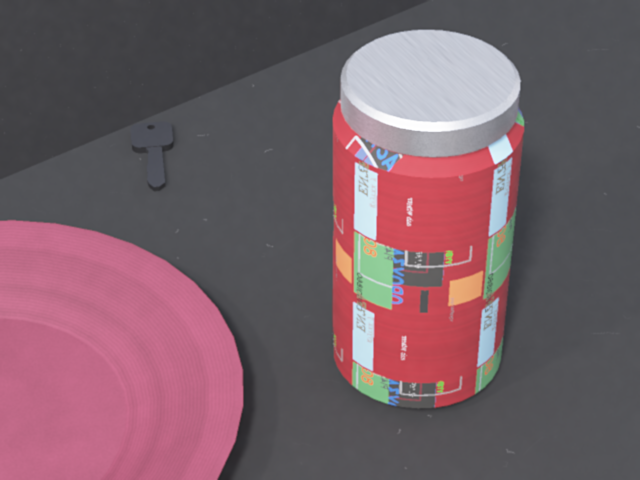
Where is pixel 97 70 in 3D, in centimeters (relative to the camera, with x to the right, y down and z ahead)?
(-17.6, -13.4, 118.4)

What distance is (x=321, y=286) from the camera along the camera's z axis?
662 millimetres

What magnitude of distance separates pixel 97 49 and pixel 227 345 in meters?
0.616

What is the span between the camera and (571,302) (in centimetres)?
65.3

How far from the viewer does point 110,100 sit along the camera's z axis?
120.9cm

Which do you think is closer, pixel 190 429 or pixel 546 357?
pixel 190 429

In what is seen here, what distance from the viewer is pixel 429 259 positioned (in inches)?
21.51

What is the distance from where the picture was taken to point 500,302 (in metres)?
0.583

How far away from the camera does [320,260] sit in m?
0.675

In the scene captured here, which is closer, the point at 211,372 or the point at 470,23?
the point at 211,372

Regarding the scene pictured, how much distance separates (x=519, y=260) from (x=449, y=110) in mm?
171

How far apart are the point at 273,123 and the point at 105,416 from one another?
0.217 metres

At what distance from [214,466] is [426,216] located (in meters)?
0.122

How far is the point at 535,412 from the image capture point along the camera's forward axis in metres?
0.602

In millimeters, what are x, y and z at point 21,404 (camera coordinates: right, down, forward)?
(-120, 66, 601)

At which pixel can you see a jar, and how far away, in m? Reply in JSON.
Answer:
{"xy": [423, 215], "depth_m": 0.533}

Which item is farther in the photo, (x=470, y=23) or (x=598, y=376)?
(x=470, y=23)

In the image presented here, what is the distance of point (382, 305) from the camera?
566 millimetres
